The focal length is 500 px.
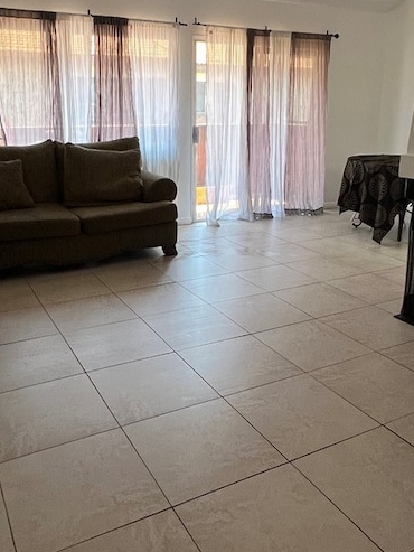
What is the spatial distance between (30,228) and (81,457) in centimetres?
218

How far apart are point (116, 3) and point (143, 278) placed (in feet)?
8.76

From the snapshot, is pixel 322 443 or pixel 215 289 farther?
pixel 215 289

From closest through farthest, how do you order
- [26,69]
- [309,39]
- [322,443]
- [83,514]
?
[83,514], [322,443], [26,69], [309,39]

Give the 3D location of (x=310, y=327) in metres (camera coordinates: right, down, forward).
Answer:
(0.63, 0.30, 3.10)

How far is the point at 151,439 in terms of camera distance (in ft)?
6.79

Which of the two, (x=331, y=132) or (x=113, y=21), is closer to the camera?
(x=113, y=21)

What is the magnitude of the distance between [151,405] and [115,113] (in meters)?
3.28

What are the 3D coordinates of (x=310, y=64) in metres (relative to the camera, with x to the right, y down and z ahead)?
(1.19, -2.44, 5.54)

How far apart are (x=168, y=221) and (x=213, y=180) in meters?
1.30

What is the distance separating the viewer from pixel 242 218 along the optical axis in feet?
18.8

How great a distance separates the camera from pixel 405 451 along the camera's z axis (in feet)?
6.71

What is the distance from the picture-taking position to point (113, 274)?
396 cm

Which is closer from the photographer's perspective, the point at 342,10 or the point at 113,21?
the point at 113,21

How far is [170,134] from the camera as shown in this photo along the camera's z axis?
504 cm

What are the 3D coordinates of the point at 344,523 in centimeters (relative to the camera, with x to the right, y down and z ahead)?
(44, 79, 171)

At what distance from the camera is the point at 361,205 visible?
195 inches

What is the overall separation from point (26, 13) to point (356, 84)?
154 inches

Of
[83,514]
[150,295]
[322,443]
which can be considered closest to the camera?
[83,514]

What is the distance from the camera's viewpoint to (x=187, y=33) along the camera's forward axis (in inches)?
192

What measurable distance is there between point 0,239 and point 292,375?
2.34m

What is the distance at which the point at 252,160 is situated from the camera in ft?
18.2

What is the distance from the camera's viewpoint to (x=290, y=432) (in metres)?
2.13
